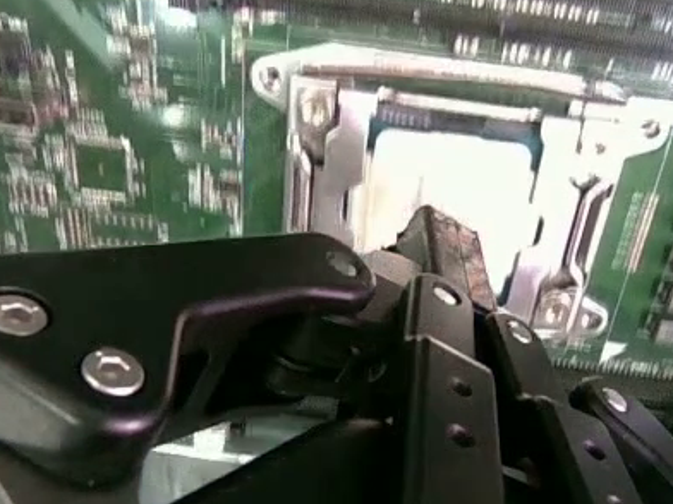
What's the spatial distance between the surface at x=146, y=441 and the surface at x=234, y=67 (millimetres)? 121 millimetres
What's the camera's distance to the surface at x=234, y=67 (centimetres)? 17.4 centimetres
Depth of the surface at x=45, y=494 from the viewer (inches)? 2.8 inches
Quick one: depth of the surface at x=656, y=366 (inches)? 7.7 inches
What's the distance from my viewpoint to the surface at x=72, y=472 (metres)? 0.072 metres
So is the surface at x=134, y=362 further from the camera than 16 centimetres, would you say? nope
